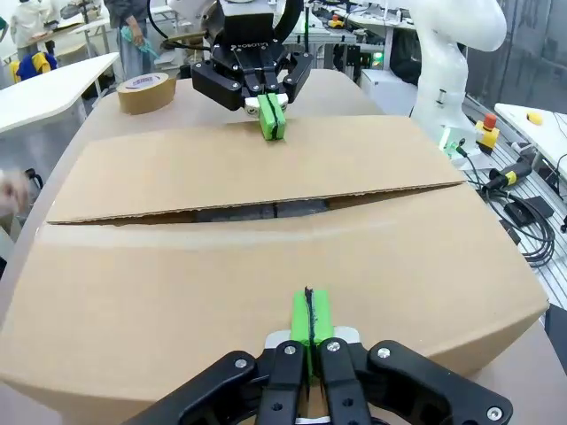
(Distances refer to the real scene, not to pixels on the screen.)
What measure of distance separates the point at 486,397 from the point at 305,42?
6.763ft

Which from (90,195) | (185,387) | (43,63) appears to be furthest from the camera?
(43,63)

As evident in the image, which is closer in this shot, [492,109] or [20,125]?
[20,125]

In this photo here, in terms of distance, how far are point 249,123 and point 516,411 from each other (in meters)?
0.366

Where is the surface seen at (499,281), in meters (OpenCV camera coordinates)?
(0.140, 0.042, 0.170)

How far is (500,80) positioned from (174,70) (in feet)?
11.770

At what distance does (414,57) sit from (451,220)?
216.0 centimetres

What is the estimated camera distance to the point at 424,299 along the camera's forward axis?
0.543 ft

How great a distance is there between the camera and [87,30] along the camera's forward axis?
2.326 m

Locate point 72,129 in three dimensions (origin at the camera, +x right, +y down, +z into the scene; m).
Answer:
(-1.860, -0.766, 2.365)

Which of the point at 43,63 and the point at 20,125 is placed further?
the point at 43,63

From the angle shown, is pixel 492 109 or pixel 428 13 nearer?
pixel 428 13

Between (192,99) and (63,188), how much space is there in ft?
1.423

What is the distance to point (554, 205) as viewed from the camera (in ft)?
1.955

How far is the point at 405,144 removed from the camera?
0.913 ft

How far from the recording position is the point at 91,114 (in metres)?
0.593

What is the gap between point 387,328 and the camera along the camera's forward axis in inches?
6.07

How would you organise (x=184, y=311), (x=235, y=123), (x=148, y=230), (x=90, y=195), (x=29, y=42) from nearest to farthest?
1. (x=184, y=311)
2. (x=148, y=230)
3. (x=90, y=195)
4. (x=235, y=123)
5. (x=29, y=42)

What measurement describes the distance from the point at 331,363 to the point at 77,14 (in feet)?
14.527

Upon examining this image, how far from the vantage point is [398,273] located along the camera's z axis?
7.06 inches

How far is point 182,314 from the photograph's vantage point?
15.9cm

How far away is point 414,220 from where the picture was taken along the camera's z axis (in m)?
0.210

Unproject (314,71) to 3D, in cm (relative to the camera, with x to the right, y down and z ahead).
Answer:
(8.3, -35.6, 73.4)
